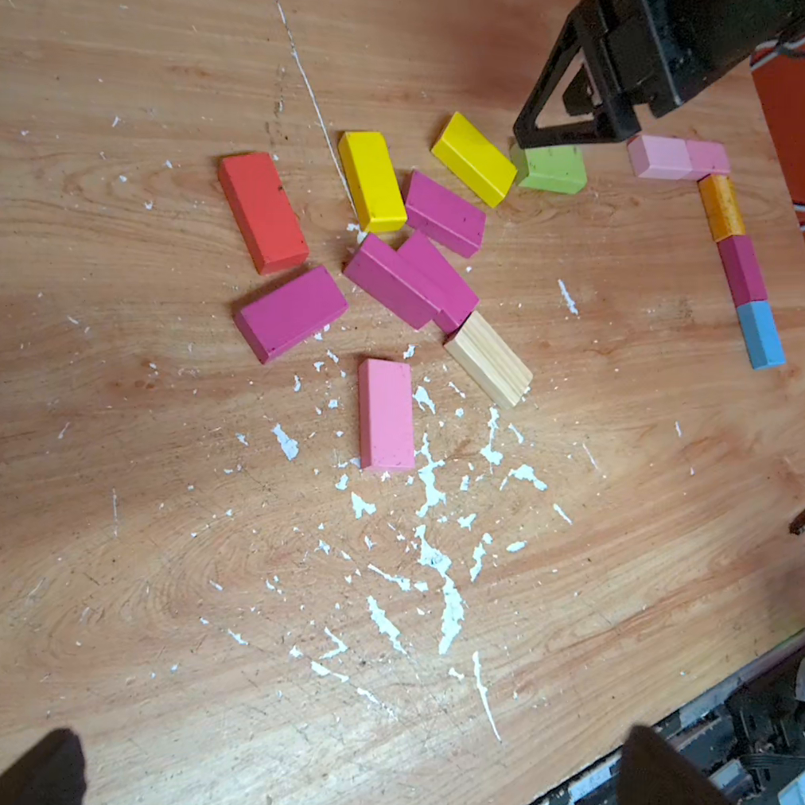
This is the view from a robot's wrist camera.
how much to move the arm left or right and up or down so it lines up with the green block
Give it in centimetres. Reply in plain English. Move 15.5 cm to the right and 8.5 cm up.
remaining end effector advance to the green block (centimetres)? Reply in plain English. 39.0 cm from the fingertips.
